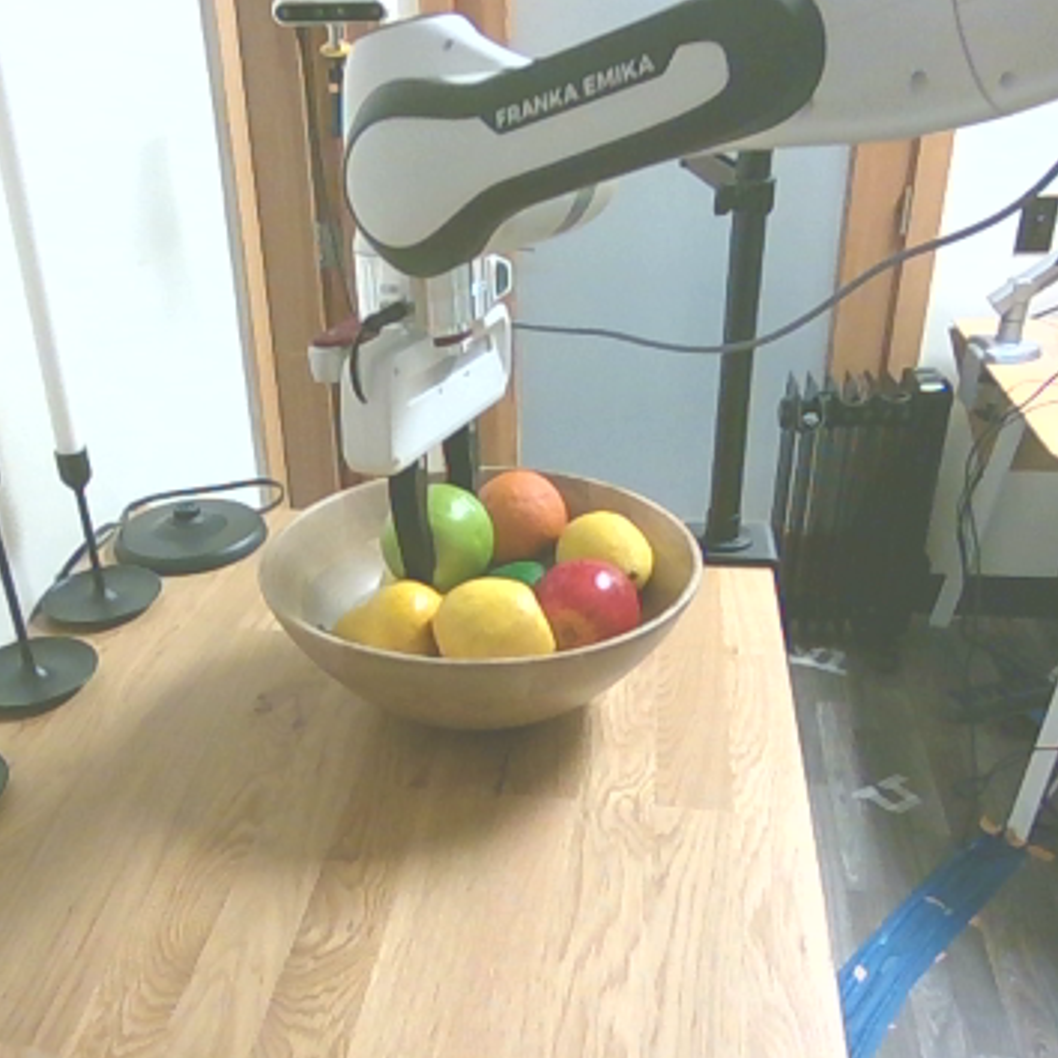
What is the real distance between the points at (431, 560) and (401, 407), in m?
0.125
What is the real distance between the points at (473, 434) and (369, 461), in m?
0.142
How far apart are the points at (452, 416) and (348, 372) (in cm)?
10.3
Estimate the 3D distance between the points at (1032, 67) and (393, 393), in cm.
36.1
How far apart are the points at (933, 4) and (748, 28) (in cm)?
7.1
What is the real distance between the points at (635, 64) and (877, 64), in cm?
10.0
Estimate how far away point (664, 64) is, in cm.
51.6
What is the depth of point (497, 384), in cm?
86.0
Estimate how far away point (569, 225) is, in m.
0.678
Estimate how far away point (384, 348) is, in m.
0.723
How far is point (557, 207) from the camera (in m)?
0.648
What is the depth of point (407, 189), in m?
0.597
